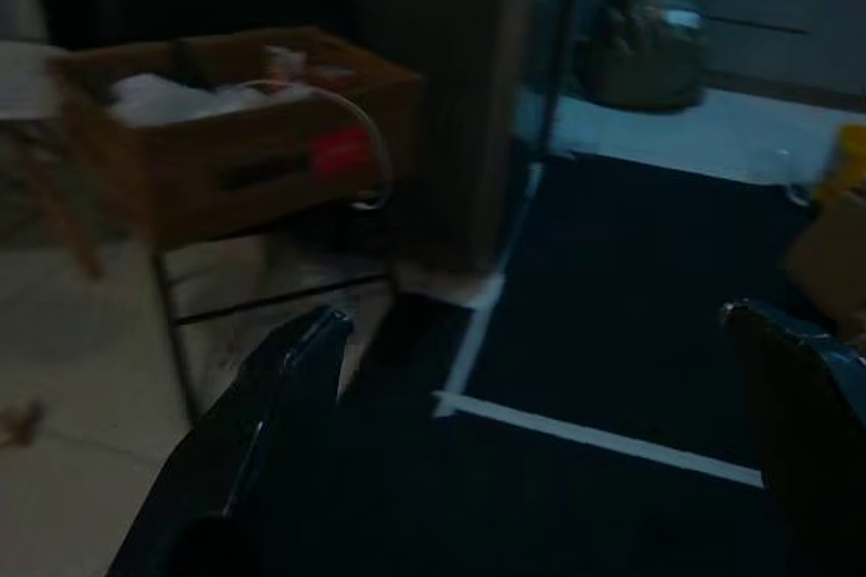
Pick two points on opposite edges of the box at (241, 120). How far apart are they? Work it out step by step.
Actual size: about 49.3 cm
Endpoints: (82, 161), (420, 76)
Size in the image = sqrt((420 - 82)^2 + (161 - 76)^2) = 349 px
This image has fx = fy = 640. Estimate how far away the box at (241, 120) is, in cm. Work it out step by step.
Depth = focal length * actual size / size in the image = 640 * 49.3 / 349 = 90.4 cm
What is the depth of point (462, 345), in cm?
125.8
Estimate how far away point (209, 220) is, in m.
0.85
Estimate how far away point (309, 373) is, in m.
0.09
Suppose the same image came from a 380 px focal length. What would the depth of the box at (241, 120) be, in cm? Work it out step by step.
Depth = focal length * actual size / size in the image = 380 * 49.3 / 349 = 53.7 cm
